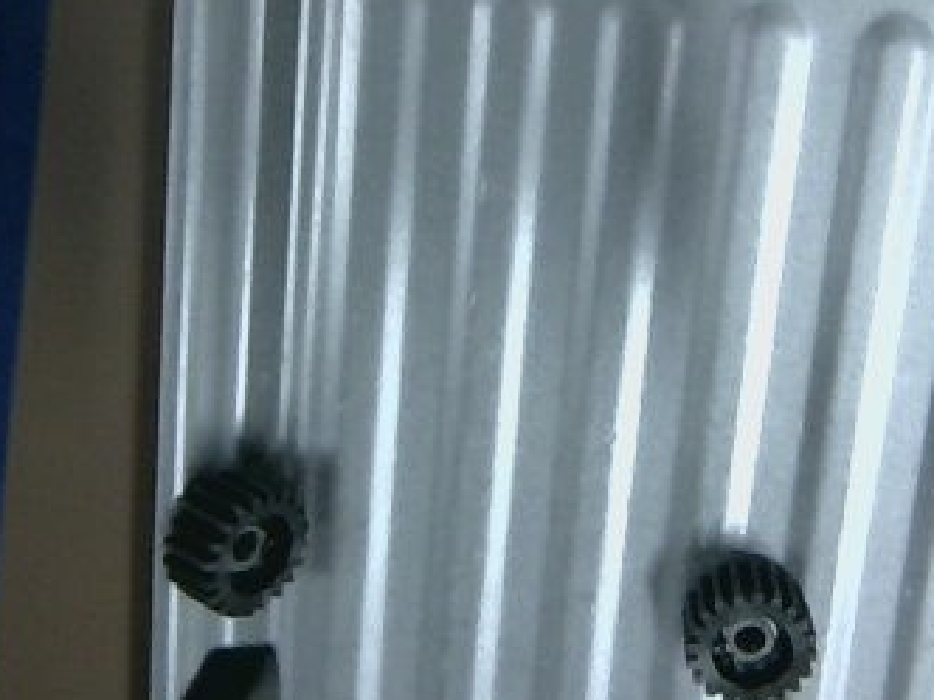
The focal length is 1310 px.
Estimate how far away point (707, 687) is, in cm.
21.6
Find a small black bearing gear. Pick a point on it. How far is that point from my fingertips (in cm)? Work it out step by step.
Where the fingertips would meet: pixel (670, 667), depth ≈ 16.0 cm
Small black bearing gear: pixel (746, 619), depth ≈ 21.7 cm
Forward = object depth - fingertip depth = 21.7 - 16.0 = 5.7 cm
Right of the fingertips ≈ 1.7 cm
Down from the fingertips ≈ 1.2 cm
Distance = √(forward² + right² + down²) = √(5.7² + 1.7² + 1.2²) = 6.1 cm
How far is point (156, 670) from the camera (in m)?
0.22
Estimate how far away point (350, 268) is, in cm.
21.7
